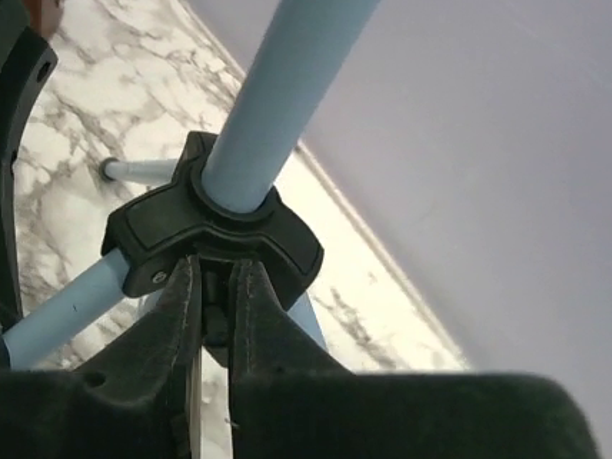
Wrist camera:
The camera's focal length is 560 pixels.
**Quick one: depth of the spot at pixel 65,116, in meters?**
Around 0.483m.

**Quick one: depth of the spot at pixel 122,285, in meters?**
Around 0.148m.

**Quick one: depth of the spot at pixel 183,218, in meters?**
Around 0.147m.

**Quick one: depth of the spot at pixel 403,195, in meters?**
Around 0.544m.

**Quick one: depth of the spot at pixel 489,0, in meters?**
Around 0.444m.

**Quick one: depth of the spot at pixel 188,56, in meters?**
Around 0.625m.

